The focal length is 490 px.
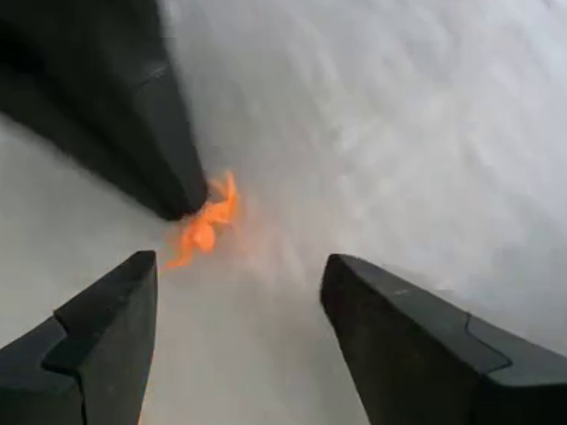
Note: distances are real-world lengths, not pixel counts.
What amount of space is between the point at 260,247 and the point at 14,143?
11.5 centimetres

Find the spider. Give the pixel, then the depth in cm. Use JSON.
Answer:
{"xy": [205, 224], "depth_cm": 13.3}

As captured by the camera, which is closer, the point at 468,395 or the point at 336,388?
the point at 468,395

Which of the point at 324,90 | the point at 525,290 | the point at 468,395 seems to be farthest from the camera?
the point at 324,90

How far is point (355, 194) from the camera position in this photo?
0.119 meters

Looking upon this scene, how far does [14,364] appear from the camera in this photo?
0.057 metres

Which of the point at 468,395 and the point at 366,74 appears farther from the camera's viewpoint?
the point at 366,74

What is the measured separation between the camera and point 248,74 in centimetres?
13.6

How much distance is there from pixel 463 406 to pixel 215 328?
0.072 meters

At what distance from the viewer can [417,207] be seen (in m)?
0.113

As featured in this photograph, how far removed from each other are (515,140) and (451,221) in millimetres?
20

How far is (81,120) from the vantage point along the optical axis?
110 mm

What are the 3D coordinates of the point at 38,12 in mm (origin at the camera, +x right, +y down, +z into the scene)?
(-50, -41, 92)

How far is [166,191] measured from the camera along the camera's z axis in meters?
0.119

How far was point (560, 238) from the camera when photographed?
102 mm

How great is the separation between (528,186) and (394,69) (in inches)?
1.53

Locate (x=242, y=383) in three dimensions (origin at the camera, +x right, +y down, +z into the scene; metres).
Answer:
(-0.010, 0.043, 0.123)

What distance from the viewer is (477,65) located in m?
0.112
